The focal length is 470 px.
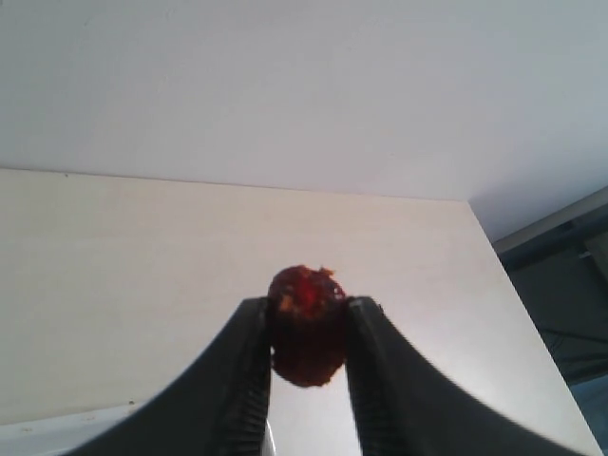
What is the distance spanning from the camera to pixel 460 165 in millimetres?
623

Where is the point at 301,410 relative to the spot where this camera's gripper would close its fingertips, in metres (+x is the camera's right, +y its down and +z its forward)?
(-0.002, 0.122, 0.235)

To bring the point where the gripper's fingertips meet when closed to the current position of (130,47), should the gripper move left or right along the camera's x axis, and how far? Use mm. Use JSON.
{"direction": "left", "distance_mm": 94}

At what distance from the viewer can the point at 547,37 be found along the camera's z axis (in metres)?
0.41

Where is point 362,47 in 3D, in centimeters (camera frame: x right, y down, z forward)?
(4.2, -11.1, 32.9)

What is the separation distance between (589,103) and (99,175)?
58.1 centimetres

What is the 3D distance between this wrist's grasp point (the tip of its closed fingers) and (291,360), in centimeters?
1.1

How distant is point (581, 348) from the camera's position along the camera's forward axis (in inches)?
83.90

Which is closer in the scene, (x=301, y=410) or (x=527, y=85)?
(x=301, y=410)

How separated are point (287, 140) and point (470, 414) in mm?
348

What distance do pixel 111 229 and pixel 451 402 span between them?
302mm

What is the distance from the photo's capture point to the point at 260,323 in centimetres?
10.1

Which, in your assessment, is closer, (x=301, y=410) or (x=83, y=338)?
(x=83, y=338)

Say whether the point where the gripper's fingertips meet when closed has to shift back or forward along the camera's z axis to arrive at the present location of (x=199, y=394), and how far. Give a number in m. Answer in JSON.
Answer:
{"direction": "back", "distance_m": 0.045}

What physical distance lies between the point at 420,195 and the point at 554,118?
0.628 ft

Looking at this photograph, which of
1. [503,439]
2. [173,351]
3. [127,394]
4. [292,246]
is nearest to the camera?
[503,439]

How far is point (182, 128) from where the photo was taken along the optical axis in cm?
33.4

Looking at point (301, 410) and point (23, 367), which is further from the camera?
point (301, 410)

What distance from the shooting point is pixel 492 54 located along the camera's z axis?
0.40m

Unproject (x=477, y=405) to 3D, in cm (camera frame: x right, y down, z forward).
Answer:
(2.6, 3.0, 7.0)

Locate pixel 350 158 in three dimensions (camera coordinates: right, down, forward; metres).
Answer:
(0.049, -0.050, 0.477)

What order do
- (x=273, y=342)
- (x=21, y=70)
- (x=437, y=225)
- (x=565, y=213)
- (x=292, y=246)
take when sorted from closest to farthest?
(x=273, y=342)
(x=21, y=70)
(x=292, y=246)
(x=437, y=225)
(x=565, y=213)

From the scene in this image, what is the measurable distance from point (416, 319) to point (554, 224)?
886 mm

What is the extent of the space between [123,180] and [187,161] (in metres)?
0.05

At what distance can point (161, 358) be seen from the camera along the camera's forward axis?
0.997 ft

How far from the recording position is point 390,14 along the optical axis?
30.8 centimetres

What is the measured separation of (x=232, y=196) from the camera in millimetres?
424
